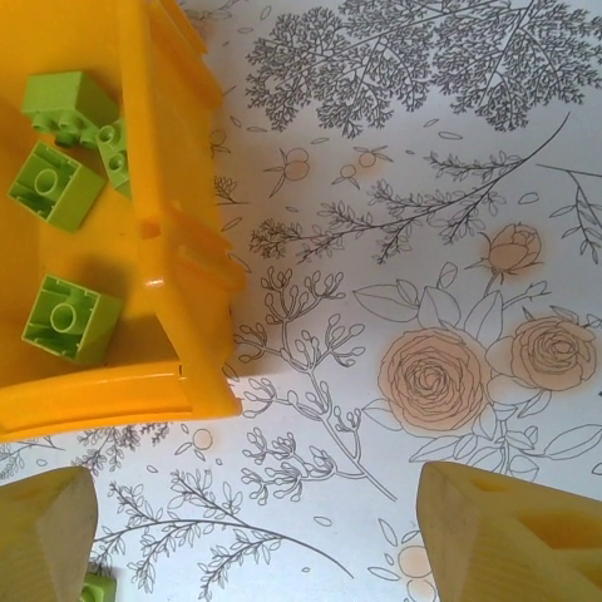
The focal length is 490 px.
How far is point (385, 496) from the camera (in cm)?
18.2
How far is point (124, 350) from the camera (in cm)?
22.5
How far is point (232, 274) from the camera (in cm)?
19.5
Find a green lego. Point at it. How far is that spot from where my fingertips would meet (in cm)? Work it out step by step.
Where the fingertips would meet: pixel (256, 487), depth: about 9.3 cm
Green lego: pixel (55, 187), depth: about 22.6 cm
Forward = object depth - fingertip depth = 22.6 - 9.3 = 13.3 cm
Right of the fingertips: about -9.1 cm
Down from the fingertips: about -8.8 cm
Straight-line distance = sqrt(forward^2 + right^2 + down^2) = sqrt(13.3^2 + (-9.1)^2 + (-8.8)^2) = 18.4 cm
